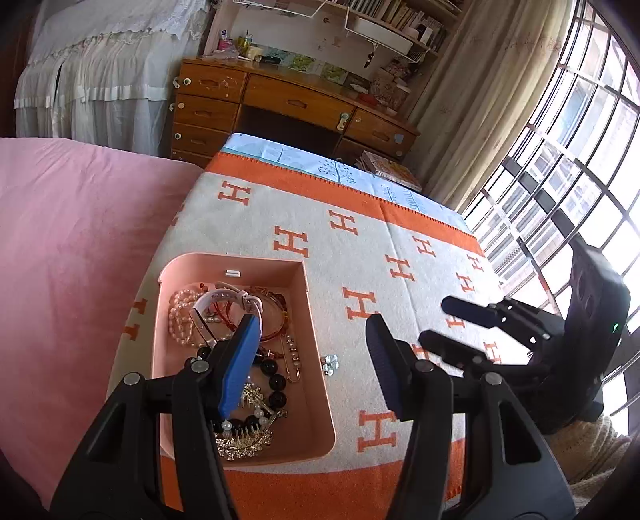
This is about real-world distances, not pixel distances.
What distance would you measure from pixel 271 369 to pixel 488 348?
1.186ft

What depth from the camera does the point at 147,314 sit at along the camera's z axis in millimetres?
189

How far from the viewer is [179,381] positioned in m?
0.065

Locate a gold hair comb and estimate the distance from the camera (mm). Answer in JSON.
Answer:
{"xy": [244, 440], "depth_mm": 134}

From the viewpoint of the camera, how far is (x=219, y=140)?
107.0 cm

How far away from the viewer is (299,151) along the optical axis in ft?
1.690

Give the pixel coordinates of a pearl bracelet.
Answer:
(178, 316)

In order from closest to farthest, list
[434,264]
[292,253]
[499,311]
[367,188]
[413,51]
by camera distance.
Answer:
1. [499,311]
2. [292,253]
3. [434,264]
4. [367,188]
5. [413,51]

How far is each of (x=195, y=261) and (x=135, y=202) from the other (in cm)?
35.9

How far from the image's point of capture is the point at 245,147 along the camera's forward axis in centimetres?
45.3

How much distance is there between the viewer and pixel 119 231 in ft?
1.177

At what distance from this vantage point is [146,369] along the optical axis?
0.157 meters

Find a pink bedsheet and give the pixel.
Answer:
(72, 248)

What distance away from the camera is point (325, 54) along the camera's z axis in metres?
1.163

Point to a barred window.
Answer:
(560, 180)

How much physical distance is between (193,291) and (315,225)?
0.201m

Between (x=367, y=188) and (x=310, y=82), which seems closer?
(x=367, y=188)

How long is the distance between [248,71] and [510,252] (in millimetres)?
1294

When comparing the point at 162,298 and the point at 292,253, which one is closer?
the point at 162,298

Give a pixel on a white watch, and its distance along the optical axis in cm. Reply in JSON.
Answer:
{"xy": [240, 298], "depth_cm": 20.4}

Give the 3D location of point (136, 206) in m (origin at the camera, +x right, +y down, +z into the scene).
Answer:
(-0.369, -0.090, 0.408)

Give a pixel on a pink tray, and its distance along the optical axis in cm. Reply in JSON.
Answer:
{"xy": [316, 404], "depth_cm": 16.9}

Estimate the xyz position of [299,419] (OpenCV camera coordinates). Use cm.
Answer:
(-1.2, 14.6, 17.5)
